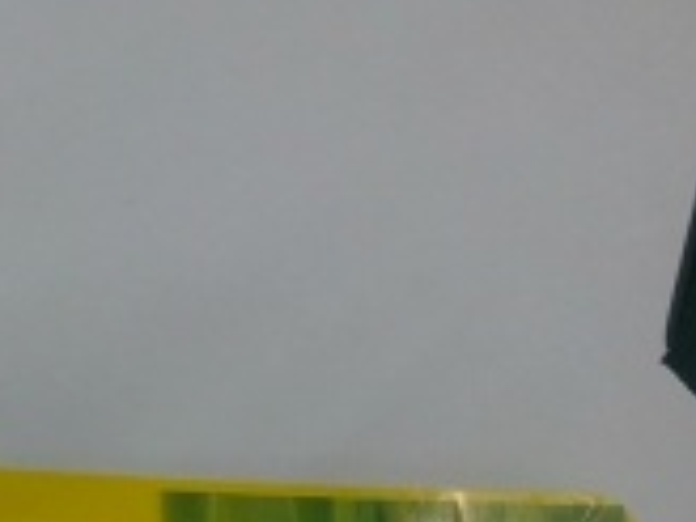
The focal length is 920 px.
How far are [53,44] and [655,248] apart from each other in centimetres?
19.1

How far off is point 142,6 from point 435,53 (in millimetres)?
100

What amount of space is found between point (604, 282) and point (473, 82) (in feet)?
0.275

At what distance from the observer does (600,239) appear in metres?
0.279

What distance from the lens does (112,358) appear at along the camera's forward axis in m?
0.215

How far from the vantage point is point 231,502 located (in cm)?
19.2

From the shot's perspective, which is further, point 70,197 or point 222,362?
point 70,197

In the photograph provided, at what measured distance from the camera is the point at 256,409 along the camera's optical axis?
216 mm

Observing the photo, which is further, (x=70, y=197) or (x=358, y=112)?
(x=358, y=112)

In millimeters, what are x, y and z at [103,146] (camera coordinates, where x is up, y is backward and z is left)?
(33, -257, 70)

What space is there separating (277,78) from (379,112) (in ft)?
0.111

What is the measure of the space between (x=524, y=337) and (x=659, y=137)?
0.345ft

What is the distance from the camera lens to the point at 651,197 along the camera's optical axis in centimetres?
29.6

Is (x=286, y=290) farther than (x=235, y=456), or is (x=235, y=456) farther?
(x=286, y=290)

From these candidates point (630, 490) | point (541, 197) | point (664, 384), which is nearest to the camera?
point (630, 490)

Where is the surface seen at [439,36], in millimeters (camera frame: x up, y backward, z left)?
(78, -325, -30)

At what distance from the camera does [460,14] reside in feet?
1.104

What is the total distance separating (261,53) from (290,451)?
0.467 ft

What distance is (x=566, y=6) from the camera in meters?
0.355

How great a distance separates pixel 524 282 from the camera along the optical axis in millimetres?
262

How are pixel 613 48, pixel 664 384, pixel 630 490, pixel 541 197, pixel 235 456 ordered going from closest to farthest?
1. pixel 235 456
2. pixel 630 490
3. pixel 664 384
4. pixel 541 197
5. pixel 613 48

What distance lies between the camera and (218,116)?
0.903 feet

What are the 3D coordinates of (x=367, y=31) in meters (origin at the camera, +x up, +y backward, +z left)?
(0.079, -0.318, -0.006)
